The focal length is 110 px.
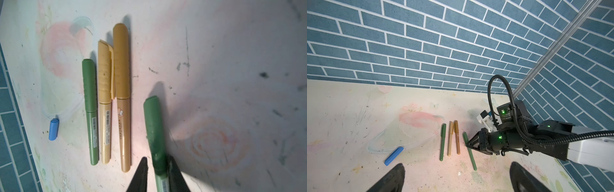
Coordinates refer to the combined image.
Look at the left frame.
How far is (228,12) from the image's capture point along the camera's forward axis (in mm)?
61

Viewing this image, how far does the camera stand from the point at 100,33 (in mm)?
117

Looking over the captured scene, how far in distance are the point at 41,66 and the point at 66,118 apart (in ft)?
0.384

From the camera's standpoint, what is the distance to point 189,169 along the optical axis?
90 mm

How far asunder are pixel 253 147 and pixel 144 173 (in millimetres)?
71

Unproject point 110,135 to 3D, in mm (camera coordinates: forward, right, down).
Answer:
(138, -58, 42)

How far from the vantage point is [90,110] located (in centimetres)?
13.5

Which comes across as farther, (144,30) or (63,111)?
(63,111)

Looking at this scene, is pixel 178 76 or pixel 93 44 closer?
pixel 178 76

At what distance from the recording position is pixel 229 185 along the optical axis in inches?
2.98

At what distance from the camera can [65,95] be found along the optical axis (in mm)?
188

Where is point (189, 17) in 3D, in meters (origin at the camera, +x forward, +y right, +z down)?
(0.071, 0.022, -0.052)

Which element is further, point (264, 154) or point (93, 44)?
point (93, 44)

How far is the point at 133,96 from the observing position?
0.352 ft

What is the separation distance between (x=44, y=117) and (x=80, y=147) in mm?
170

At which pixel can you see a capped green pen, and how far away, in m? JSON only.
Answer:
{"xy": [153, 126], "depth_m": 0.087}

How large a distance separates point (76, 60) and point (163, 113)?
0.475ft

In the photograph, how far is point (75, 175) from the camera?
0.754 ft
